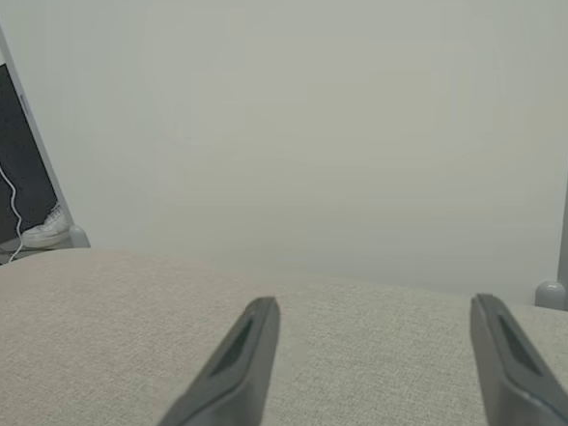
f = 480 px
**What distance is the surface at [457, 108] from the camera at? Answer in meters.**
Depth: 0.585 meters.

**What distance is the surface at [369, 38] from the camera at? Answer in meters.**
Depth: 0.618 meters.

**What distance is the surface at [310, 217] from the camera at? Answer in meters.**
Depth: 0.770 meters.

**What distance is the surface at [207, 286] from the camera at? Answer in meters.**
Depth: 0.455 meters.

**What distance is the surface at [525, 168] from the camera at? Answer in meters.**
Depth: 0.561 meters.

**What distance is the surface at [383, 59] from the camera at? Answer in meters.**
Depth: 0.616 meters.

